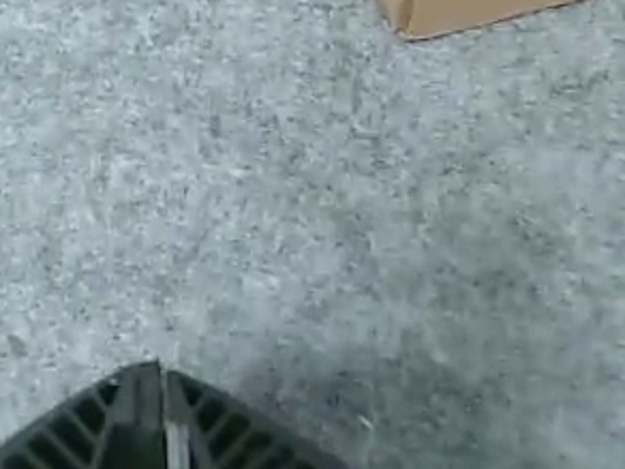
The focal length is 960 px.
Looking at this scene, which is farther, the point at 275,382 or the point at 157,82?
the point at 157,82

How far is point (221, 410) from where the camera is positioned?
0.12m

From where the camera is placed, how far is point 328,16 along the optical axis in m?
0.23

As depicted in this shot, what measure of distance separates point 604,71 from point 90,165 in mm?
120

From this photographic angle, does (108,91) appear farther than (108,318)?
Yes

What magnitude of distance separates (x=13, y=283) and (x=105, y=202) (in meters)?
0.03

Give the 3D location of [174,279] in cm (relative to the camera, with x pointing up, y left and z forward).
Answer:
(-0.9, 2.8, 19.6)

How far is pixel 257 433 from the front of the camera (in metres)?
0.11

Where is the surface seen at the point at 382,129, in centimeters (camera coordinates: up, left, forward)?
(2.3, -1.5, 21.8)

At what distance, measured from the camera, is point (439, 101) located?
223mm

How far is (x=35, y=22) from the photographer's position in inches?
8.81

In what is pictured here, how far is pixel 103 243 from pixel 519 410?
8.9cm

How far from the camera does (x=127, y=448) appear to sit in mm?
116

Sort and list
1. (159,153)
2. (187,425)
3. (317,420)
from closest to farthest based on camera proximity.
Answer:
(187,425) < (317,420) < (159,153)

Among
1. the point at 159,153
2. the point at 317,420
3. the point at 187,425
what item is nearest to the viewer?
the point at 187,425

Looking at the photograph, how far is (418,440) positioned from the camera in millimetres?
185

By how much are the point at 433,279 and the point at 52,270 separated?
7.8 cm

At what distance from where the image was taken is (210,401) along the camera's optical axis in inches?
4.79

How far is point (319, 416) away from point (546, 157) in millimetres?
79

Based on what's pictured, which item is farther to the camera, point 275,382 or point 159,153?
point 159,153

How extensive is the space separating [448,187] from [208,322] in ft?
0.20

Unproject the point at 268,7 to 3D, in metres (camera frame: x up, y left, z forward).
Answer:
(0.055, 0.011, 0.233)

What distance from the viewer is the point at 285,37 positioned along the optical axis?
22.9cm
